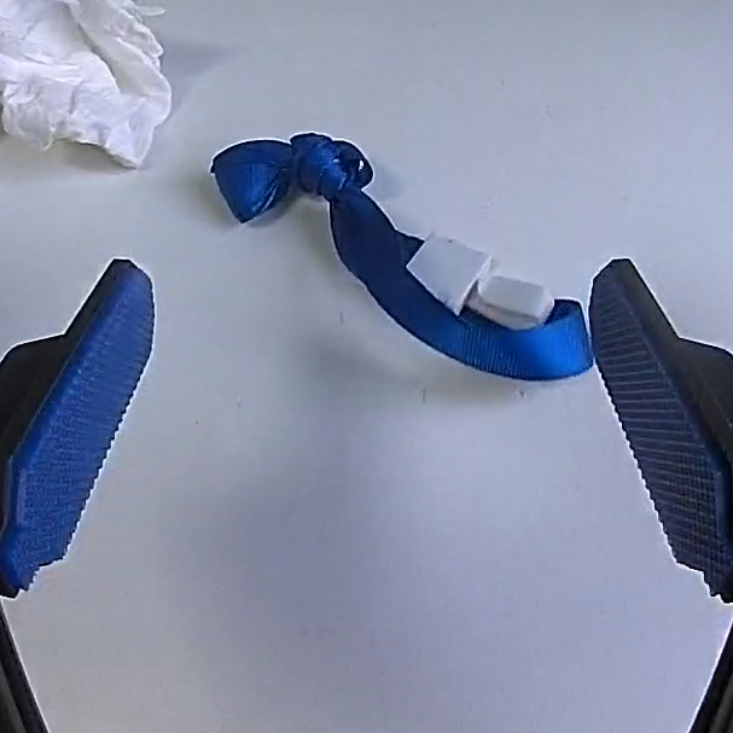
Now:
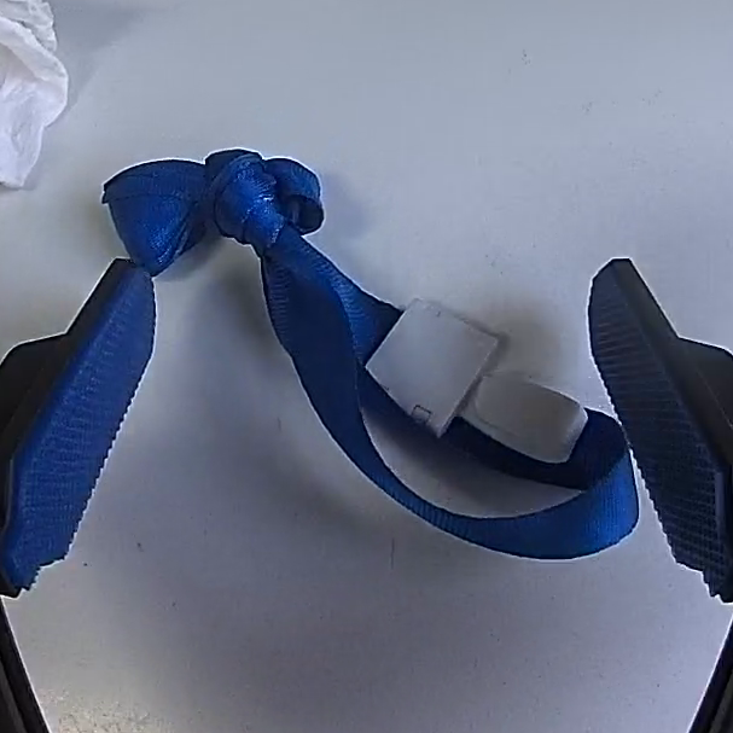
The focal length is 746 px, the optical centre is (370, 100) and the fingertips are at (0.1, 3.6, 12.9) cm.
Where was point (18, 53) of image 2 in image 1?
[133, 73]
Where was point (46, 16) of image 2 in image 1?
[158, 47]
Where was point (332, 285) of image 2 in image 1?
[383, 214]
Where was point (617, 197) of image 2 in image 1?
[605, 213]
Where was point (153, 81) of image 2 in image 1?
[236, 99]
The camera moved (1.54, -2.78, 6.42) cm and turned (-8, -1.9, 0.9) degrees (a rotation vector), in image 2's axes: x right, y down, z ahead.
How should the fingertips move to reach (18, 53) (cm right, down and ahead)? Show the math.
Match in image 1: (133, 73)
Lens distortion: too large to triangulate
Depth by eye ≈ 15.3 cm
Right of the camera ≈ -7.9 cm
Down from the camera ≈ -1.0 cm
Offset = (right, down, depth) - fingertips = (-7.9, -1.0, 15.3) - (0.1, 3.6, 12.9) = (-8.0, -4.6, 2.4) cm
Between the fingers? no
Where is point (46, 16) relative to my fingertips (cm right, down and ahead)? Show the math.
Match in image 1: (158, 47)
Lens distortion: too large to triangulate
Depth by eye ≈ 15.9 cm
Right of the camera ≈ -7.5 cm
Down from the camera ≈ -1.9 cm
Offset = (right, down, depth) - fingertips = (-7.5, -1.9, 15.9) - (0.1, 3.6, 12.9) = (-7.6, -5.5, 3.0) cm
Between the fingers? no
